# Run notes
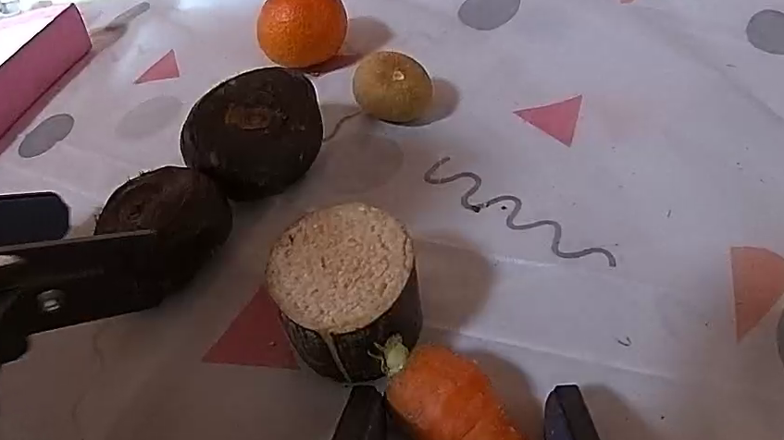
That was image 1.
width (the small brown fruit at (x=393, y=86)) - 29 millimetres
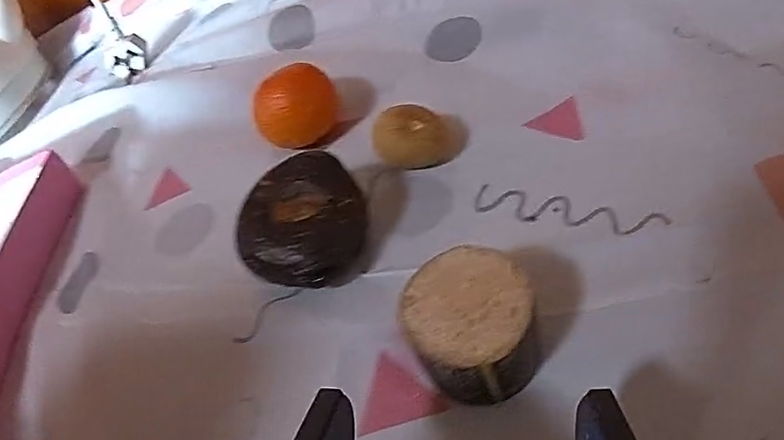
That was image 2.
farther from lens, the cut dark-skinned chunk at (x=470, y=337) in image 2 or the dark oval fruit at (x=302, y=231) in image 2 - The dark oval fruit
